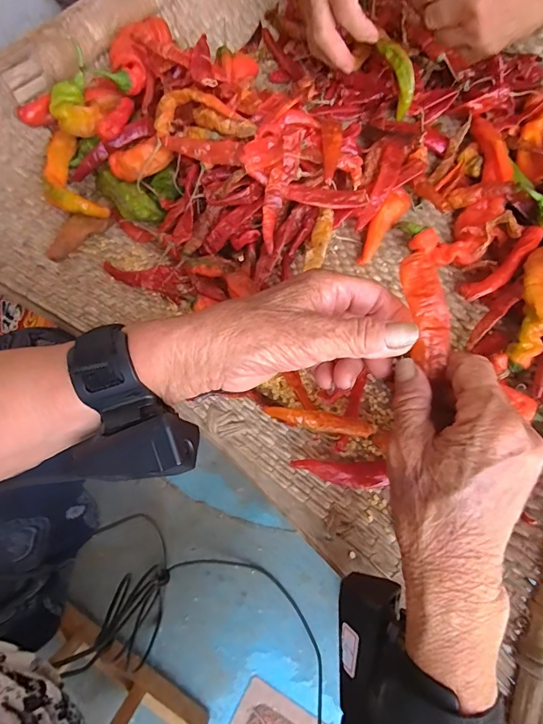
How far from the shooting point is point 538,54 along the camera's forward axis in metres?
0.46

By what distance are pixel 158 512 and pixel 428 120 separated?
2.174 ft

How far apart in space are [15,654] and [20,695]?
63 mm

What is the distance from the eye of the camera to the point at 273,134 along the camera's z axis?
13.40 inches

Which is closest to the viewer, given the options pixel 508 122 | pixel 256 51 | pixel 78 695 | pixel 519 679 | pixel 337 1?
pixel 519 679

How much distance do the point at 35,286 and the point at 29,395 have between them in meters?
0.16

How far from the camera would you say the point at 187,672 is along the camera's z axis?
602mm

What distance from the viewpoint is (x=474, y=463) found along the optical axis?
19.1 cm

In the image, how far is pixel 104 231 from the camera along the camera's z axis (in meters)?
0.40

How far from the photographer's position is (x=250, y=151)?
341 millimetres

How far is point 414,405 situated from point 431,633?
0.348ft

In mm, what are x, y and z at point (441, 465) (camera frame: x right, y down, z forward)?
(81, 50, 198)

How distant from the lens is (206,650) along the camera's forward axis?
615mm

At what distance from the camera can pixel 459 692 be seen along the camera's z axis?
0.18 m

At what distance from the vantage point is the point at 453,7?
322 mm

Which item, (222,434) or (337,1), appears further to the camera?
(337,1)

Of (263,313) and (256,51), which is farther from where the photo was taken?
(256,51)

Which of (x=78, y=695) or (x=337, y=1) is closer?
(x=337, y=1)

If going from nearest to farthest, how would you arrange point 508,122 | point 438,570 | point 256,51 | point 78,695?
point 438,570
point 508,122
point 256,51
point 78,695

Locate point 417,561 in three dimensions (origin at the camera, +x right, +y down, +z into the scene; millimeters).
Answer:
(69, 94, 195)

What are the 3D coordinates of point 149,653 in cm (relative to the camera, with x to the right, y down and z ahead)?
(-17.9, 42.7, 60.6)

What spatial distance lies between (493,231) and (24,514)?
0.45 metres

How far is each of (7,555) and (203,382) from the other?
0.753ft
